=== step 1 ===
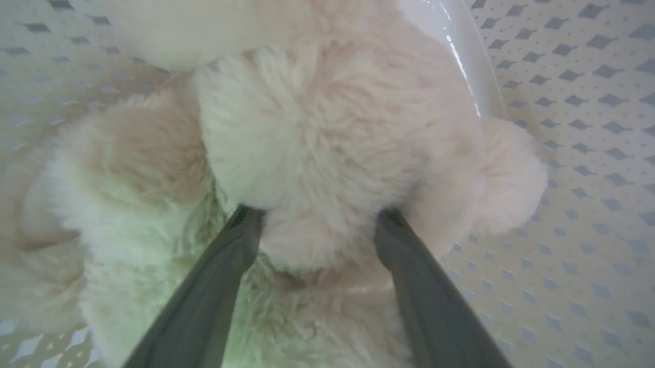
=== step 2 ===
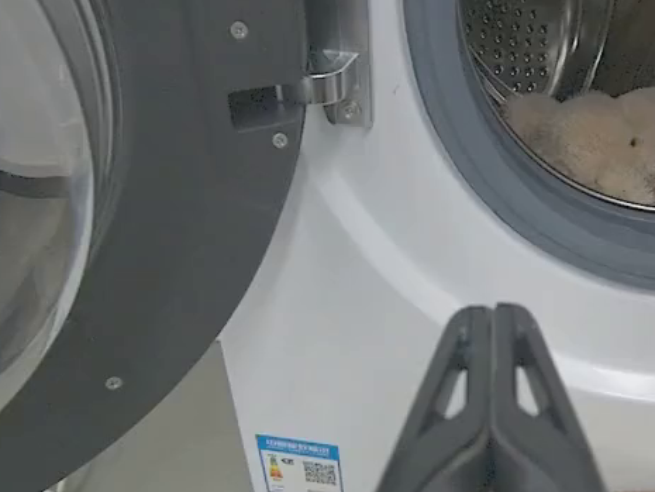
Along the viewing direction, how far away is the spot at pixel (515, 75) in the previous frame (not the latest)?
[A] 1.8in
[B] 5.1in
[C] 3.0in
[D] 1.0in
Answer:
[B] 5.1in
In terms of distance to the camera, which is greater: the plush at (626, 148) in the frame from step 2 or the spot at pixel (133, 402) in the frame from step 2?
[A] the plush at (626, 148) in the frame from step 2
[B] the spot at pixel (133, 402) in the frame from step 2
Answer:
[A] the plush at (626, 148) in the frame from step 2
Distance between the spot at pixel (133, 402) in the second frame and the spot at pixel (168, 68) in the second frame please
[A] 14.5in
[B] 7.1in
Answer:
[B] 7.1in
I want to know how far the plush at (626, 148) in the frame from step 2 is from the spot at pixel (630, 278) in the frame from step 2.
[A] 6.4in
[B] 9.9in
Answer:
[A] 6.4in
